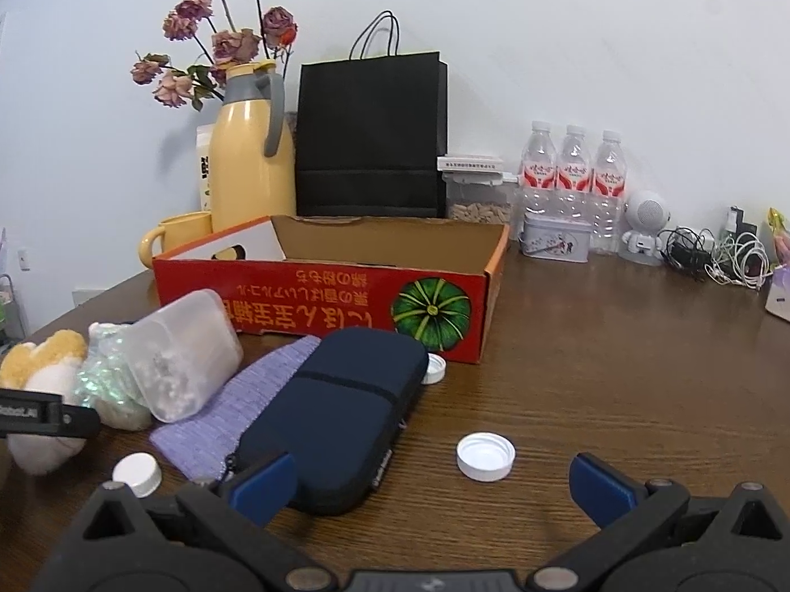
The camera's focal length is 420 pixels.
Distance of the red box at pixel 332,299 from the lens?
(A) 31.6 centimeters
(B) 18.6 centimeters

(A)

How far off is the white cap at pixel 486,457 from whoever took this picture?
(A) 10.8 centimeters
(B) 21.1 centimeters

(B)

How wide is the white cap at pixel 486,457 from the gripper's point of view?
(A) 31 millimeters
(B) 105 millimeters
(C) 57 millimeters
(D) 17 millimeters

(A)

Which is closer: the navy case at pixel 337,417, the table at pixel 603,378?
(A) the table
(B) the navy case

(B)

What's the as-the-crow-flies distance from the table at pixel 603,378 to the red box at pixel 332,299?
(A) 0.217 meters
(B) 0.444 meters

(A)

